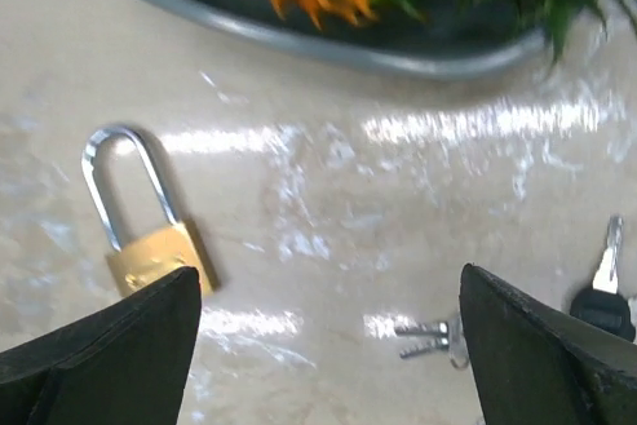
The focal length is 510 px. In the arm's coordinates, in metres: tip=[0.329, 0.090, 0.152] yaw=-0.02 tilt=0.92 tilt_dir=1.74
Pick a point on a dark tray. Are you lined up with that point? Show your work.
Dark tray: pixel (468, 45)
Going straight down, the gripper lands at: (389, 253)
Gap right in the image ≈ 0.041 m
Gap up in the image ≈ 0.089 m
Image right, in the arm's axes = (cos(yaw), sin(yaw)) = (cos(-0.02), sin(-0.02)) = (1.000, -0.020)
Image up, in the arm's axes = (-sin(yaw), cos(yaw)) = (0.020, 1.000)
Move = gap right × image right + gap up × image up = 0.041 × (1.000, -0.020) + 0.089 × (0.020, 1.000) = (0.043, 0.088) m
New position = tip + move = (0.329, 0.090) + (0.043, 0.088) = (0.372, 0.178) m
Length of the move = √(0.043² + 0.088²) = 0.098 m
Lined up (within 0.02 m)? 0.098 ≥ 0.02, so no
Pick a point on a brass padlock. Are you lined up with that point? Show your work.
Brass padlock: pixel (137, 262)
Going straight down, the gripper lands at: (389, 253)
Gap right in the image ≈ -0.144 m
Gap up in the image ≈ -0.006 m
Image right, in the arm's axes = (cos(yaw), sin(yaw)) = (cos(-0.02), sin(-0.02)) = (1.000, -0.020)
Image up, in the arm's axes = (-sin(yaw), cos(yaw)) = (0.020, 1.000)
Move = gap right × image right + gap up × image up = -0.144 × (1.000, -0.020) + (-0.006) × (0.020, 1.000) = (-0.144, -0.003) m
New position = tip + move = (0.329, 0.090) + (-0.144, -0.003) = (0.185, 0.087) m
Length of the move = √((-0.144)² + (-0.003)²) = 0.144 m
Lined up (within 0.02 m)? 0.144 ≥ 0.02, so no
